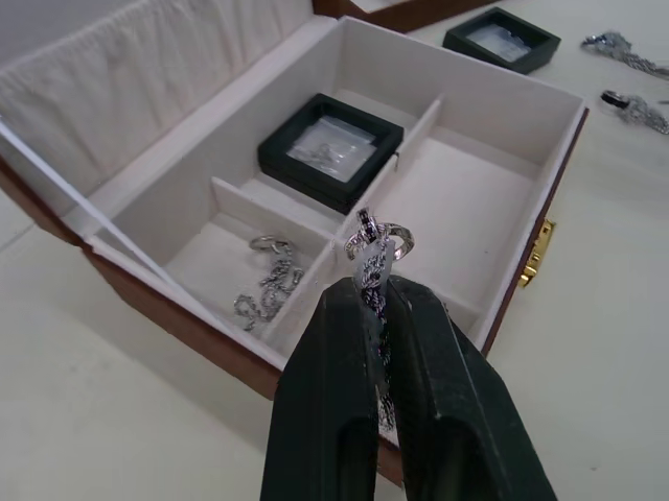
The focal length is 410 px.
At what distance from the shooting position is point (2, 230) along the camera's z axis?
0.240 metres

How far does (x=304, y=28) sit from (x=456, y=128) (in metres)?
0.122

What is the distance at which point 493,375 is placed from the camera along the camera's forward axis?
6.7 cm

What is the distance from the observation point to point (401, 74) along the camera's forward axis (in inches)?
10.89

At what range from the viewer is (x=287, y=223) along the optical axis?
0.214 metres

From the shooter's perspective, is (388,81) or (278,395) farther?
(388,81)

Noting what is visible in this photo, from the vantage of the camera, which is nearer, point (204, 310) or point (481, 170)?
point (204, 310)

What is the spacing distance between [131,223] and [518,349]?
198 millimetres

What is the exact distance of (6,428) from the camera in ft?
0.605

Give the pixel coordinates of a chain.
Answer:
[378, 242]

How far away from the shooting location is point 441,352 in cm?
6.8

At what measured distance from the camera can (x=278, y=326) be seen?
0.592 feet

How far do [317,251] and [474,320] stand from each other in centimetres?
8.4

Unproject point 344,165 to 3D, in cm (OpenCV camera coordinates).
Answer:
(0.5, -5.1, 25.2)

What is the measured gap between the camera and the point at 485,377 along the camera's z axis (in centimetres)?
6.6

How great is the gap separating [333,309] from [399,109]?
9.62 inches

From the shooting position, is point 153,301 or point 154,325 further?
point 154,325

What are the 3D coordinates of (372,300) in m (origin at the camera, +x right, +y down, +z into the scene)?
(0.008, 0.011, 0.090)
